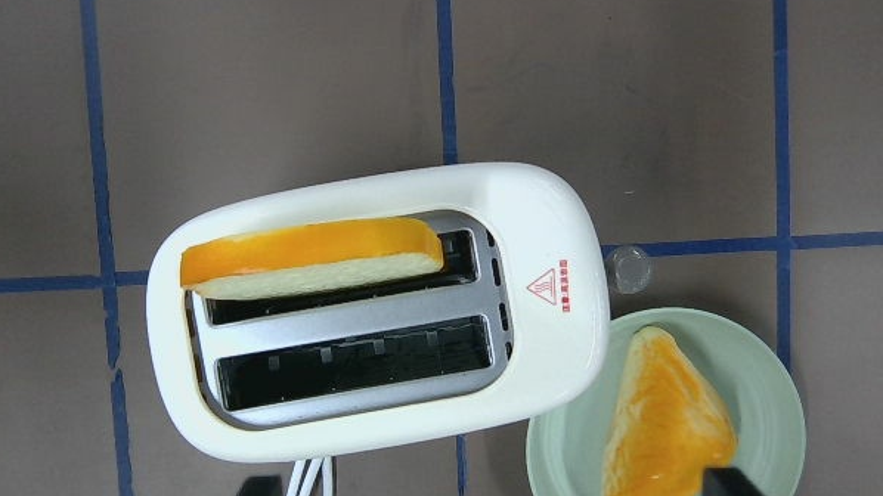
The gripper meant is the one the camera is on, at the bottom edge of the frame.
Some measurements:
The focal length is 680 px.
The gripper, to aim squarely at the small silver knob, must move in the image up.
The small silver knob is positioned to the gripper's right.
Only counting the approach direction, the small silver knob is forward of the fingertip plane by 19 cm.
